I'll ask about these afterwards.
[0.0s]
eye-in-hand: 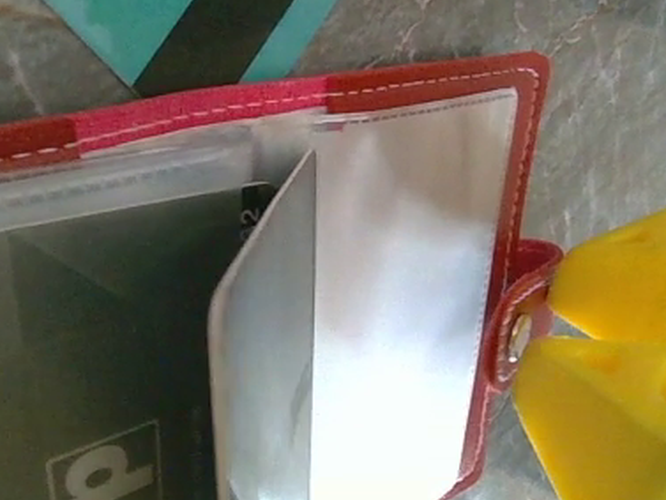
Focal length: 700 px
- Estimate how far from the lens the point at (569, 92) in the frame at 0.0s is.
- Approx. 17.0 cm.
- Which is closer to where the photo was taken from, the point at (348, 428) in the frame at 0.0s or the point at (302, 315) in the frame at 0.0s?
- The point at (302, 315) in the frame at 0.0s.
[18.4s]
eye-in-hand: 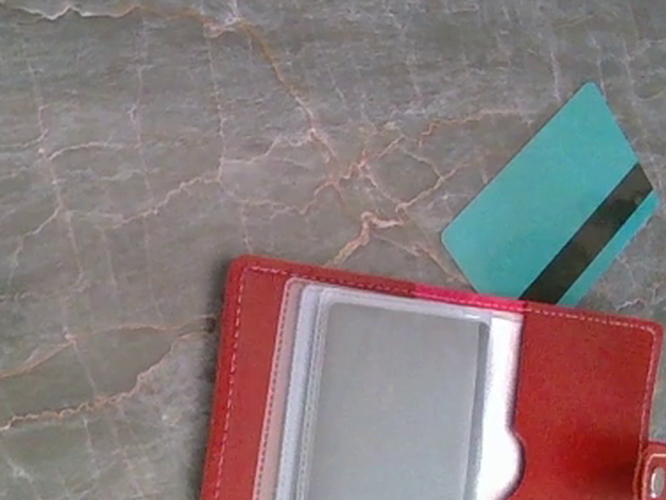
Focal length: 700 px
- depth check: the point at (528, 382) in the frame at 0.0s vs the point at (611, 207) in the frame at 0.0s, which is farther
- The point at (611, 207) in the frame at 0.0s.
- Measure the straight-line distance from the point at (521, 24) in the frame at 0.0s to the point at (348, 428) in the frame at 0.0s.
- Approx. 8.7 cm.
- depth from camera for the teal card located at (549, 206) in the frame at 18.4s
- Approx. 23.8 cm.
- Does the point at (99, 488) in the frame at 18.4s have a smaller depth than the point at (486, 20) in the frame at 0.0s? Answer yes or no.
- No.
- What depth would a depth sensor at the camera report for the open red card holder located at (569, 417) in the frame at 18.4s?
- Approx. 22.9 cm.
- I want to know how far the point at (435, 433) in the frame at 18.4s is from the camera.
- Approx. 19.7 cm.
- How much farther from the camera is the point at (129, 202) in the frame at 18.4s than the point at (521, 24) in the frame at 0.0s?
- 2.5 cm.
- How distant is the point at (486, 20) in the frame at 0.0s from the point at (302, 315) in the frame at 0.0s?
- Approx. 7.1 cm.
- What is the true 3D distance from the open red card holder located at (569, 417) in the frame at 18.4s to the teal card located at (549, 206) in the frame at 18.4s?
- Approx. 7.0 cm.
